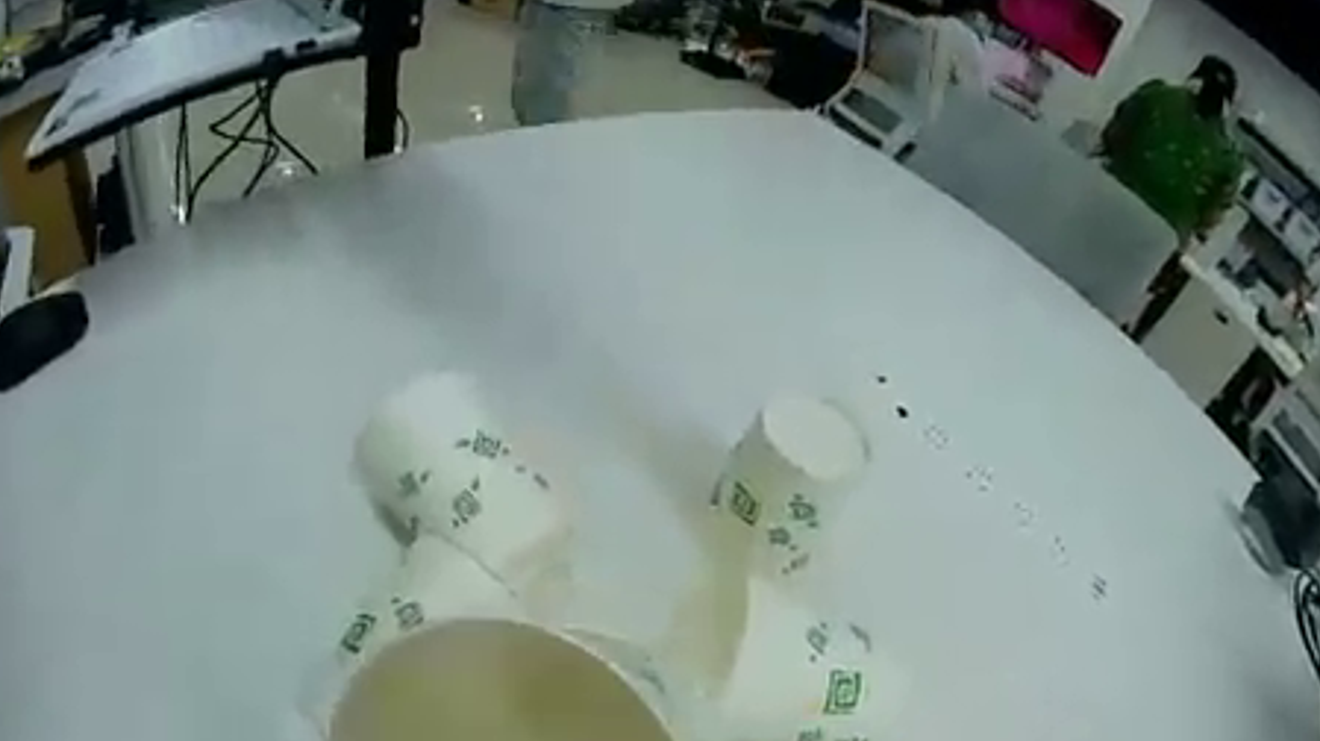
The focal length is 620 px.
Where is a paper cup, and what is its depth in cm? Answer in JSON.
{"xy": [798, 460], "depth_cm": 25.7}
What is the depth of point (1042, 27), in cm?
173.7
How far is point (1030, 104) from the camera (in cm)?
201.5
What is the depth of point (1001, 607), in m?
0.34
